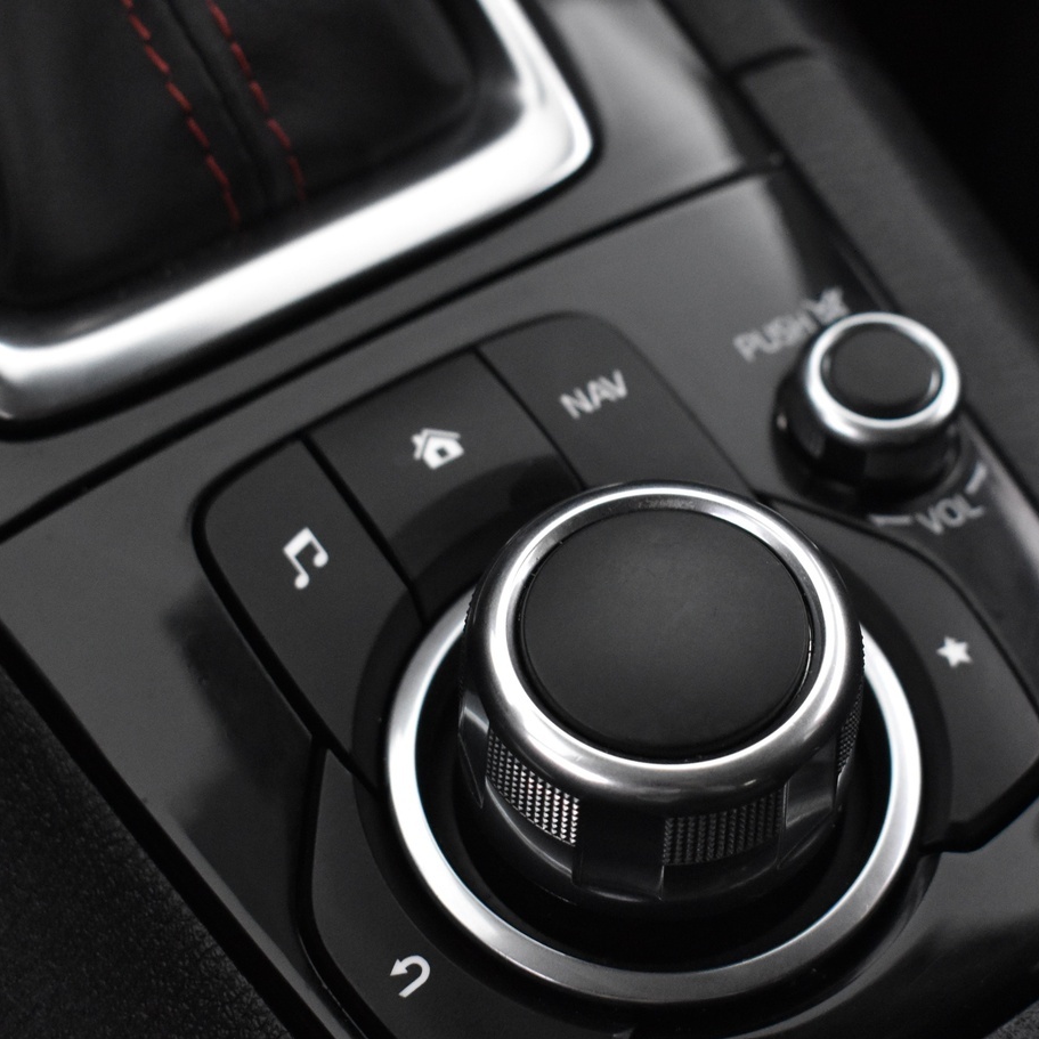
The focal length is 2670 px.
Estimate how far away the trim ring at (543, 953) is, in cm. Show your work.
Opposite edges: (387, 800), (920, 800)
Actual size ≈ 5.7 cm
Size in pixels = 920 - 387 = 533 px
Distance = focal length · actual size / size in pixels = 2670 · 5.7 / 533 = 28.6 cm
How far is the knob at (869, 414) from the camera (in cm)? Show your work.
Opposite edges: (779, 401), (962, 401)
Actual size ≈ 2.1 cm
Size in pixels = 962 - 779 = 183 px
Distance = focal length · actual size / size in pixels = 2670 · 2.1 / 183 = 30.6 cm
